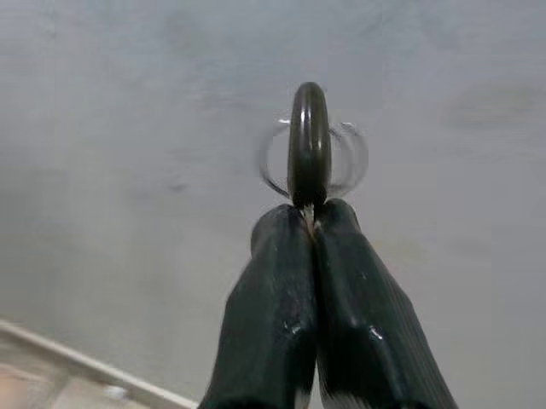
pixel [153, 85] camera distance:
42.5cm
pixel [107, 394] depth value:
81.1cm
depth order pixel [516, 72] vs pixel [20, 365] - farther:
Pixel [20, 365]
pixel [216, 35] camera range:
37.5cm
